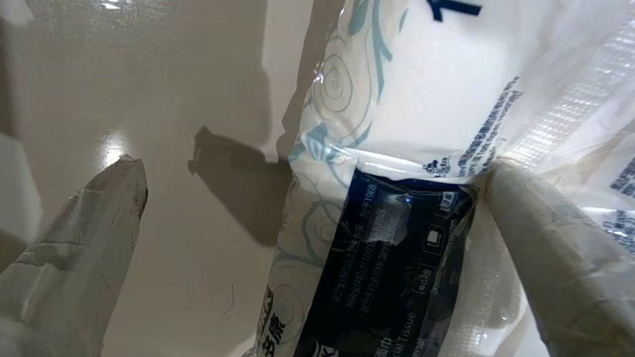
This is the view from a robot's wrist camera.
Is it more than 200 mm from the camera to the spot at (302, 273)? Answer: nope
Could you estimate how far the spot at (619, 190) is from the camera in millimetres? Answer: 103
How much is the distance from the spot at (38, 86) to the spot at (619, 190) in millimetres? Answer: 161
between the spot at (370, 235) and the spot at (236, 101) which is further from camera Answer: spot at (236, 101)
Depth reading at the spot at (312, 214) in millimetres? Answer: 96
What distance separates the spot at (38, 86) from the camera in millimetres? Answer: 142
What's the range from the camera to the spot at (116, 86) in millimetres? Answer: 143
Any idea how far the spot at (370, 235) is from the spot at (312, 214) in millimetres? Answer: 13
